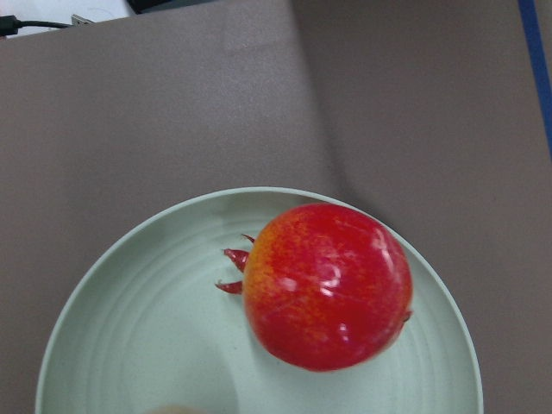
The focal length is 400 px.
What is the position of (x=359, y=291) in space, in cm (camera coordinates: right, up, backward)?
(3.6, -3.7, -17.2)

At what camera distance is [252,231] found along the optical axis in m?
0.229

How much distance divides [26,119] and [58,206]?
0.056m

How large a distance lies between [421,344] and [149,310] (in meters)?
0.155

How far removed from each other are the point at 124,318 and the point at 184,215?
0.067 m

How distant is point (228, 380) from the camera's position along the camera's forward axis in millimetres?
227

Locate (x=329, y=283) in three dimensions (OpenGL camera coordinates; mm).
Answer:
(23, -34, -171)

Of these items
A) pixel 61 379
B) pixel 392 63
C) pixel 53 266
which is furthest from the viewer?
pixel 392 63

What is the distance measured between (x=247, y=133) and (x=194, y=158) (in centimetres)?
3.6

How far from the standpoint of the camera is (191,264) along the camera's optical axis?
0.227 m

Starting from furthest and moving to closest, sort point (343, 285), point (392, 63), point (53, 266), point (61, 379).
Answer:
1. point (392, 63)
2. point (53, 266)
3. point (61, 379)
4. point (343, 285)

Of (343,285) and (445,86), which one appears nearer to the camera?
(343,285)

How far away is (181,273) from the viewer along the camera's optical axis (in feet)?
0.741

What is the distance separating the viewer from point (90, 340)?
212 millimetres

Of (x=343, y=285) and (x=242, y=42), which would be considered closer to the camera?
(x=343, y=285)

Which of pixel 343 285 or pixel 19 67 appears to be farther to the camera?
pixel 19 67

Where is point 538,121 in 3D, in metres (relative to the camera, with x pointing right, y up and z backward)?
(0.170, 0.055, -0.257)

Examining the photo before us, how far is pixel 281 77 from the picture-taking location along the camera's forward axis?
24.7 centimetres

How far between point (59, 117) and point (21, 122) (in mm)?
22

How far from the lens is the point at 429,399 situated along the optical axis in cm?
22.6

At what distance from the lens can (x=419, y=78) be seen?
9.96 inches

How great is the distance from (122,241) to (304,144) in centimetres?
11.9

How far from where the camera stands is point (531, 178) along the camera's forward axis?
25.4cm
